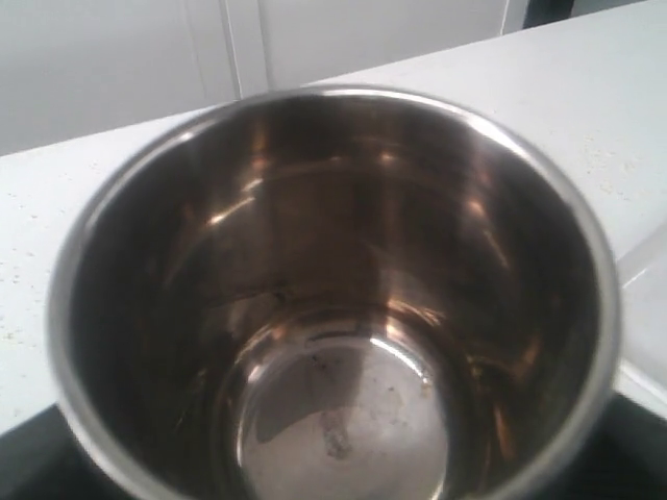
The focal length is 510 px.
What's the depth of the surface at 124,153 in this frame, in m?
It's 0.454 m away.
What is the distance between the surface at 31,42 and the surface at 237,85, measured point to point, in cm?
Somewhere around 31.1 cm.
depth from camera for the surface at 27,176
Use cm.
Its depth is about 43.2 cm.
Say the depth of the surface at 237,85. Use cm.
Roughly 89.6 cm from the viewpoint.
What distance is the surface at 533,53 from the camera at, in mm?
Approximately 579 mm.
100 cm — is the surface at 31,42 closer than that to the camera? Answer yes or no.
Yes
